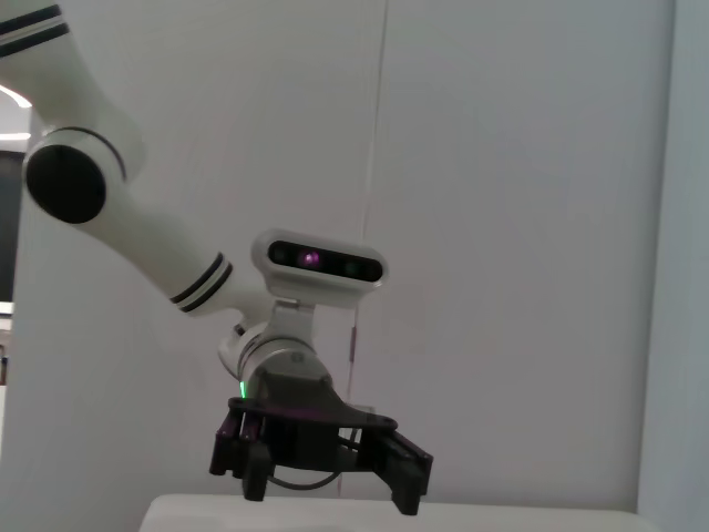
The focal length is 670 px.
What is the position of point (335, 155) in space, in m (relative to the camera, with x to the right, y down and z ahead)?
(-0.032, -0.132, 0.788)

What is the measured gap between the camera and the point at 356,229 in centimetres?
79.8

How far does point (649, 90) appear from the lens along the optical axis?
865 millimetres

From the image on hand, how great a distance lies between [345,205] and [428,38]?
0.223 m

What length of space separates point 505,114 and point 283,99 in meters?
0.273

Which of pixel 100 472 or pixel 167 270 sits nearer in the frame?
pixel 167 270

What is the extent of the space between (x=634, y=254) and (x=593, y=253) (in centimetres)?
5.7

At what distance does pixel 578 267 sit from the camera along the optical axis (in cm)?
85.9

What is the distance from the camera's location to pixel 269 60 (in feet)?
2.517

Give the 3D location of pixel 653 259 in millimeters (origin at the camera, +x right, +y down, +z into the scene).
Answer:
(377, -10, 878)

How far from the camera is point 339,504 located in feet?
2.531

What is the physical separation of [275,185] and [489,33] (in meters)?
0.319

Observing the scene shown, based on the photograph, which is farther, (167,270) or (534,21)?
(534,21)

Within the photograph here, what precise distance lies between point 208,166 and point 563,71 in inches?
17.72

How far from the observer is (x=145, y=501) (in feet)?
2.501

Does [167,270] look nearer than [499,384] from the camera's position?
Yes

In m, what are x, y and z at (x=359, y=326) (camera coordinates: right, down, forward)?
(-0.003, 0.071, 0.802)

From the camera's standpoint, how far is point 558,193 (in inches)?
33.38

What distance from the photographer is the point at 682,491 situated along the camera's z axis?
0.815m

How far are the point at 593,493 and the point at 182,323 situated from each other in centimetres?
56.8

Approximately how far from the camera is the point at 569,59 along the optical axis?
2.762ft
